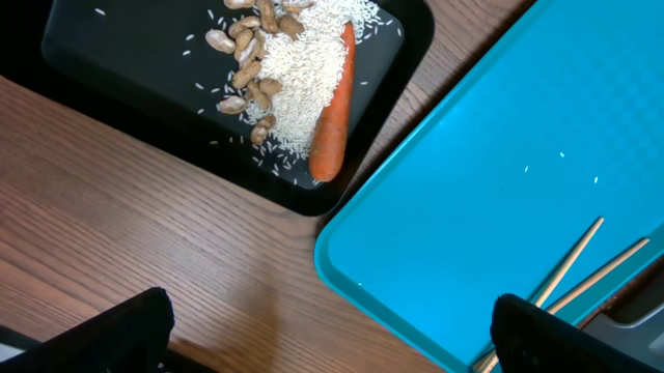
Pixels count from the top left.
- At what distance from the camera does the point at <371, 205> appear?
- 325 mm
- From the point at <20, 261>, how far is the point at <616, 282>?
- 609 mm
- How far back from the lens is the point at <437, 220>?
- 336 mm
